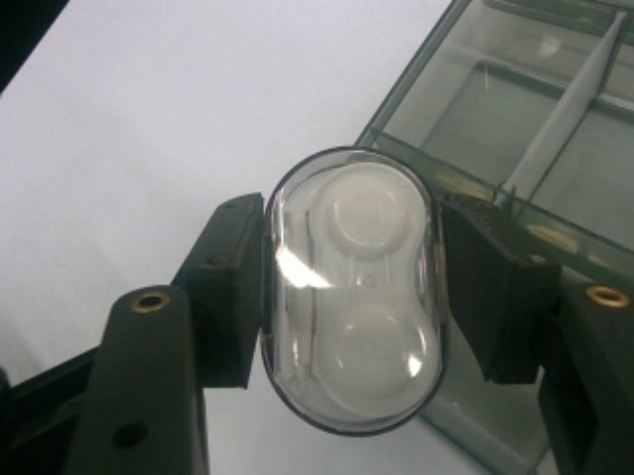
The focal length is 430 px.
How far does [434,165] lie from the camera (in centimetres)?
16.9

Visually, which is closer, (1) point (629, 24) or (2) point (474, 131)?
(1) point (629, 24)

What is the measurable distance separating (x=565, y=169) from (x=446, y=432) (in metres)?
0.103

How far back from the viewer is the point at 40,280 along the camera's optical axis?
0.240 meters

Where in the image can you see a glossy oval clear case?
(353, 287)

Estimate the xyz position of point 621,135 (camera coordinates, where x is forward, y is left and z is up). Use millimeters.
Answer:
(151, -108, 36)

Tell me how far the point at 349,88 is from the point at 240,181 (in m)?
0.068

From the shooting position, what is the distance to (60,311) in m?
0.228

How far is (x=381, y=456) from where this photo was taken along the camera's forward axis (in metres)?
0.151

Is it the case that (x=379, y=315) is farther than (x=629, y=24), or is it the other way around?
(x=629, y=24)

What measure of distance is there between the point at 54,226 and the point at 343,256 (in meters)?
0.225

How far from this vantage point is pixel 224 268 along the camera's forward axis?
0.071 m

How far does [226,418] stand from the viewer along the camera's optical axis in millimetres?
176

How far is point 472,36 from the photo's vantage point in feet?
0.606

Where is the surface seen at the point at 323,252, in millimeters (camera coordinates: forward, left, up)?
(87, -1, -3)

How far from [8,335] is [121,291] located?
0.080 metres

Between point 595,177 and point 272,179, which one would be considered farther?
point 272,179

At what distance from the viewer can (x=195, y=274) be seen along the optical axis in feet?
0.233
